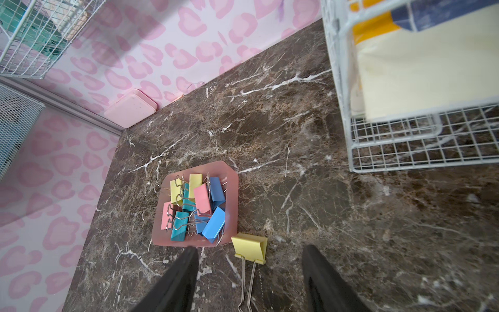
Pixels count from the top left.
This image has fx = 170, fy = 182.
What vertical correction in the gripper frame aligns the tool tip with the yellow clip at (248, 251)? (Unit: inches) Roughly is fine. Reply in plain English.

Shift 6 inches down.

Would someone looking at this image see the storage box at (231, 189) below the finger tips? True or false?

False.

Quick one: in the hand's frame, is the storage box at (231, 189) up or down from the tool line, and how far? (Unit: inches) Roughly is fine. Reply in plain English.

Move the gripper 4 inches down.

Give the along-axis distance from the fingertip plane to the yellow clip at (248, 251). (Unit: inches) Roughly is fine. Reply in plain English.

Estimated 4 inches.

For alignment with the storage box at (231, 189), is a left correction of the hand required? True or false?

True

